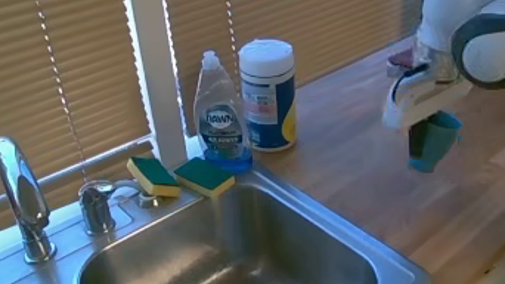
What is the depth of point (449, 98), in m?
0.972
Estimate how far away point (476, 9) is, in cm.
83.6
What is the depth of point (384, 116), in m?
0.912
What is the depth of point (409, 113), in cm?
90.1
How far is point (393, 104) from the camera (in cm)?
89.3
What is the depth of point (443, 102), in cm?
96.4
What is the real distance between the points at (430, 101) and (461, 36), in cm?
18.1
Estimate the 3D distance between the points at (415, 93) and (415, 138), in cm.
13.6
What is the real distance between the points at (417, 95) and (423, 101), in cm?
2.8
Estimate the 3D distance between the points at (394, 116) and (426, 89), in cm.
6.2
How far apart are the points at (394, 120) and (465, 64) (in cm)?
16.8
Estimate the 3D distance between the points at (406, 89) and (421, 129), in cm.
12.3
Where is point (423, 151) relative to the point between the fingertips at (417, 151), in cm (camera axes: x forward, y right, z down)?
-1.0, 0.8, -0.1
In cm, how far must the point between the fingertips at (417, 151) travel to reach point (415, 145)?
2.3
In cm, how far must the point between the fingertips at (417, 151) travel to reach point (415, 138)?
3.8
